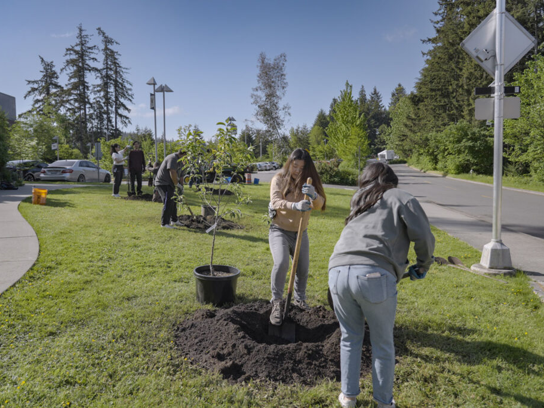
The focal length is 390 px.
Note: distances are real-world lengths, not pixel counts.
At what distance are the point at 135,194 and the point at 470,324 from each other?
40.3 ft

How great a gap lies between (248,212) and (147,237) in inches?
159

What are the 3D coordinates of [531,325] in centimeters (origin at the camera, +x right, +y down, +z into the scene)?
(270, 126, 401)

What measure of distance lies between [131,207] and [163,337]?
27.9ft

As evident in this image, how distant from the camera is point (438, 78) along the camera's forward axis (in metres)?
44.5

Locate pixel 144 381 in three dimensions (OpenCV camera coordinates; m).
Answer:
(-0.95, 1.33, 2.93)

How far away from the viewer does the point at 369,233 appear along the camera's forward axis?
238 cm

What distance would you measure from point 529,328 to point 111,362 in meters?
3.99

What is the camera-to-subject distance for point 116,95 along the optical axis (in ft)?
190

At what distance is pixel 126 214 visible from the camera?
1029cm

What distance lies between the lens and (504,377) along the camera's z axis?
304cm

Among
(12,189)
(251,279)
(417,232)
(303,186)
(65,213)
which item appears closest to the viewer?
(417,232)

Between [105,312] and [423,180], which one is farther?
[423,180]

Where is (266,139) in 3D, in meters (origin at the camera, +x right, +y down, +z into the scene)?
(-0.64, -7.83, 47.33)

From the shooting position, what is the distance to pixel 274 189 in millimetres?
3832

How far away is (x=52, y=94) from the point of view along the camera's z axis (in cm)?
5811

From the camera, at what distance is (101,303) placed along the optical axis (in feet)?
14.6

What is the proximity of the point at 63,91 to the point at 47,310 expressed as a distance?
2353 inches

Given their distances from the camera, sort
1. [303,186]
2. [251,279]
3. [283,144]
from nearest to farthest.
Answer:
1. [303,186]
2. [251,279]
3. [283,144]

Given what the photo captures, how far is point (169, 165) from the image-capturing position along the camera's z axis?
827cm

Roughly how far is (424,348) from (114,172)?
39.7 feet

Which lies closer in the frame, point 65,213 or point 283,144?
point 65,213

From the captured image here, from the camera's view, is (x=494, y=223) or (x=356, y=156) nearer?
(x=494, y=223)
